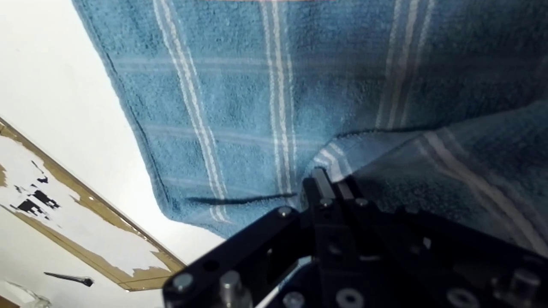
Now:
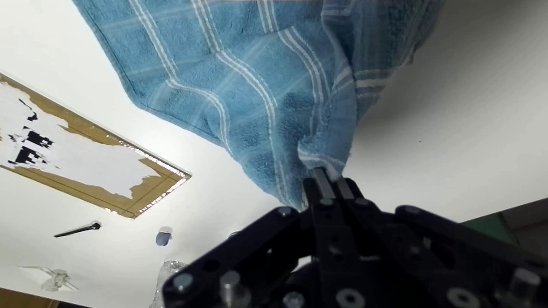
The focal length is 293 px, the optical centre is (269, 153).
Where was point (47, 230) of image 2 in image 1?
[38, 266]
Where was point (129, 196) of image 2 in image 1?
[130, 274]
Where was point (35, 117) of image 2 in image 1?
[45, 180]
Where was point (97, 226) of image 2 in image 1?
[90, 282]
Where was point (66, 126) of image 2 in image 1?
[77, 199]
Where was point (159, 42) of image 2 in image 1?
[213, 162]
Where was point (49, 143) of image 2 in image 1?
[56, 205]
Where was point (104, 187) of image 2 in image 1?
[105, 258]
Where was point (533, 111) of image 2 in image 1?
out of view
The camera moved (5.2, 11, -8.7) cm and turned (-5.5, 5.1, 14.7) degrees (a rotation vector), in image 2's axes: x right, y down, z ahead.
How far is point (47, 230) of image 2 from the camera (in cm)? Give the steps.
Match in image 1: (38, 266)
Lens distortion: small
With the camera's turn undone = (38, 266) rotated by (5.5, -5.1, -14.7) degrees = (39, 301)
Shift in y = 301 - 230 = 71 px
Pixels from centre = 301 - 153 = 148 px
Depth = (focal length * move down - pixels from centre * move ahead) / shift = (293 * 11 - 148 * (-8.7)) / 71 = (3223 - (-1287.6)) / 71 = 4510.6 / 71 = 63.5 cm
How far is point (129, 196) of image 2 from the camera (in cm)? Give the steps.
Match in image 1: (130, 274)
Lens distortion: small
With the camera's turn undone = (130, 274) rotated by (5.5, -5.1, -14.7) degrees = (136, 281)
Shift in y = 281 - 196 = 85 px
Pixels from centre = 281 - 153 = 128 px
Depth = (focal length * move down - pixels from centre * move ahead) / shift = (293 * 11 - 128 * (-8.7)) / 85 = (3223 - (-1113.6)) / 85 = 4336.6 / 85 = 51.0 cm
